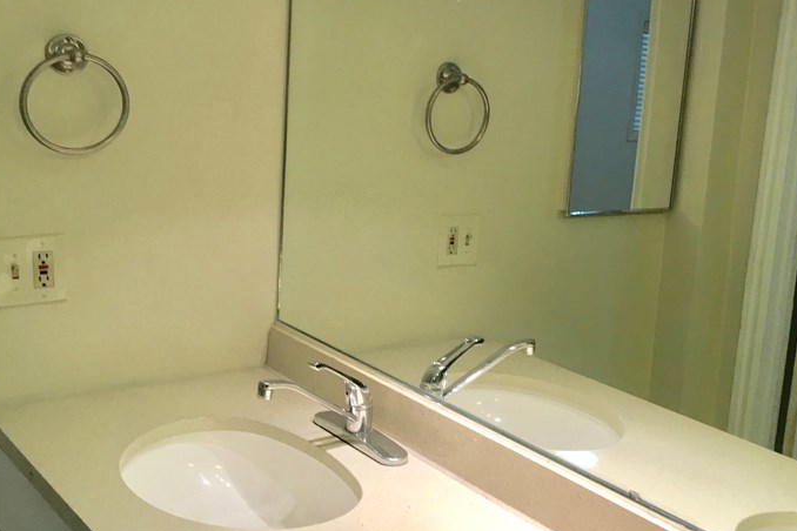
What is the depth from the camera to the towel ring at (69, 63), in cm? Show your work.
Edges: (30, 68), (116, 138)
Actual size parallel to the image plane ~ 19.1 cm
Size in pixels = sqrt((116 - 30)**2 + (138 - 68)**2) = 111 px
Focal length ~ 1010 px
Depth = focal length * actual size / size in pixels = 1010 * 19.1 / 111 = 173.8 cm
